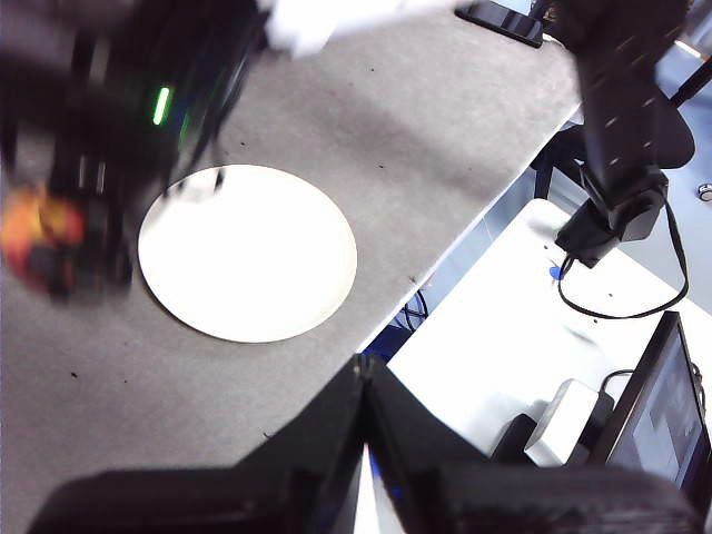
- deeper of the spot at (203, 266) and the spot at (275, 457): the spot at (203, 266)
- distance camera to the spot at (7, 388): 0.377 metres
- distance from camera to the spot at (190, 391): 0.410 metres
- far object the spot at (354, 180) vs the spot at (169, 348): the spot at (354, 180)
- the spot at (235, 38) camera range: 0.243 metres
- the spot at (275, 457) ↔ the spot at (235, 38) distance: 0.219 metres
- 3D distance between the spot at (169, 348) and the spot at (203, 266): 0.082 metres
